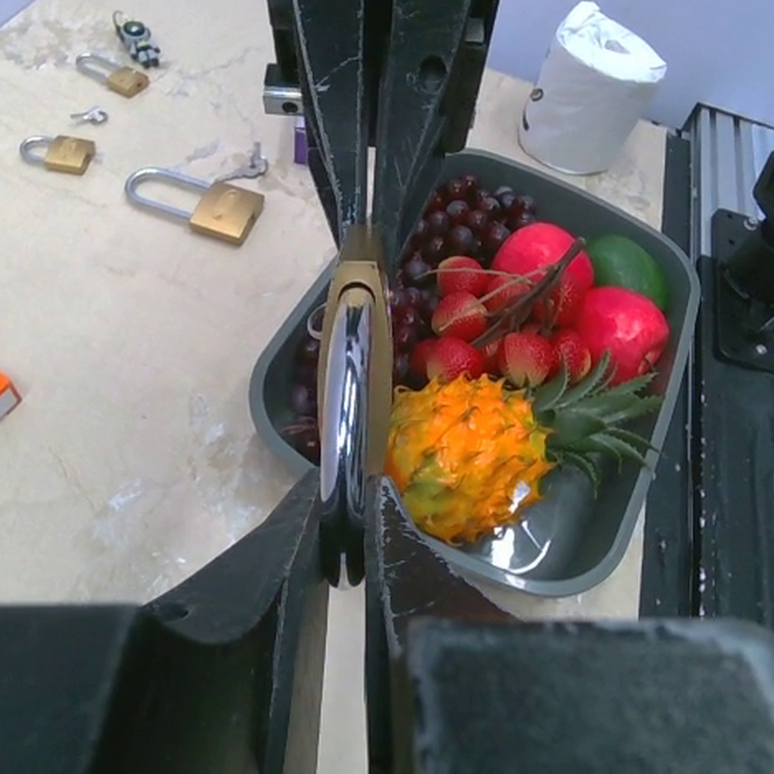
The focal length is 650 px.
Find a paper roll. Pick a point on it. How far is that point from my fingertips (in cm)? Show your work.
Where the fingertips would meet: at (348, 488), depth: about 14.8 cm
Paper roll: at (597, 88), depth: about 59.2 cm
Ahead = object depth - fingertip depth = 59.2 - 14.8 = 44.4 cm
Right of the fingertips: about 20.6 cm
Down from the fingertips: about -29.6 cm
Total distance = sqrt(ahead^2 + right^2 + down^2) = sqrt(44.4^2 + 20.6^2 + (-29.6)^2) = 57.2 cm
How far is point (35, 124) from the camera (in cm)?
58.0
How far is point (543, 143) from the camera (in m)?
0.656
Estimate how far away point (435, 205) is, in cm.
53.4
